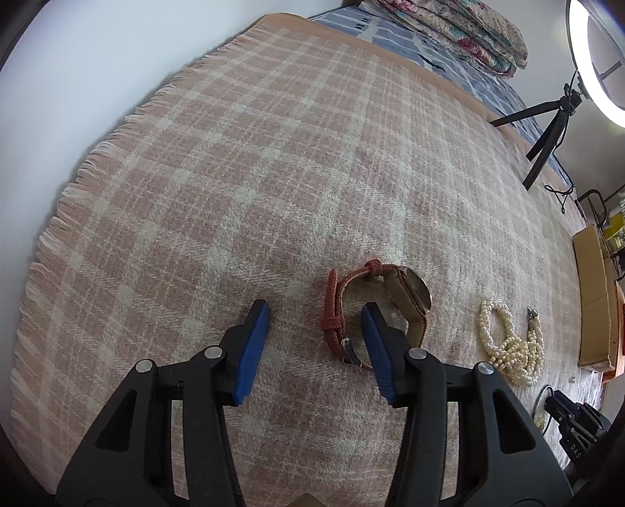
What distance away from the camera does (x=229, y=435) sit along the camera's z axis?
0.088 m

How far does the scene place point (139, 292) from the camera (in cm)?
10.4

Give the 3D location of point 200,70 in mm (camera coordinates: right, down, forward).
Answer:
(-117, -182, 179)

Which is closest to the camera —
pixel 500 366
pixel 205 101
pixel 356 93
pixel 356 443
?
pixel 356 443

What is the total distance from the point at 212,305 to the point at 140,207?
7.7 centimetres

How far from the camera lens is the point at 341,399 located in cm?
10.7

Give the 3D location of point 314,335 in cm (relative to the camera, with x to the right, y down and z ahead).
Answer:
(0.0, 4.6, 11.8)

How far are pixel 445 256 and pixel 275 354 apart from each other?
0.130 meters

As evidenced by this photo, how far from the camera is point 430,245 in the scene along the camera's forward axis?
15.5 centimetres

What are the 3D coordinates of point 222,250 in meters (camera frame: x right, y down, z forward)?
(-0.049, 0.002, 0.123)

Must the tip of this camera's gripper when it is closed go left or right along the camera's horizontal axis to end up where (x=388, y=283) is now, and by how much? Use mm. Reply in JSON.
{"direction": "right", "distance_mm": 41}

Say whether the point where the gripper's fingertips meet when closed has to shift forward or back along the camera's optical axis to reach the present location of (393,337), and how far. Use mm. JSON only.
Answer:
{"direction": "back", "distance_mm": 46}

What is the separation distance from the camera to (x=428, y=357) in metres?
0.070

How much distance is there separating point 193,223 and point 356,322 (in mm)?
106

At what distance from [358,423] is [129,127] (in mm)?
263

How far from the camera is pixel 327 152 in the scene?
0.165m

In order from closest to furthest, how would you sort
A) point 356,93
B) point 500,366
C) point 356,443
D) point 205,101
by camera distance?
point 356,443 < point 500,366 < point 205,101 < point 356,93

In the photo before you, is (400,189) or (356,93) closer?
(400,189)

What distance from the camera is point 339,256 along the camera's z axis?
0.136m

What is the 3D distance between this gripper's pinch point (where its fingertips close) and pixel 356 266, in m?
0.034

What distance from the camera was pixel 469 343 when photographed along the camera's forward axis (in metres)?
0.133

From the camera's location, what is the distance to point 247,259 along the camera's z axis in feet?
0.407

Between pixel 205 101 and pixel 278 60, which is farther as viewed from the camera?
pixel 278 60

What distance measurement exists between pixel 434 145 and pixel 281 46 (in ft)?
0.751

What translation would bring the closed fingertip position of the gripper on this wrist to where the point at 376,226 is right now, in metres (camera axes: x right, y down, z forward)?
(0.040, -0.048, 0.020)

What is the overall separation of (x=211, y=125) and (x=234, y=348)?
155mm

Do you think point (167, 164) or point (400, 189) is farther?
point (400, 189)
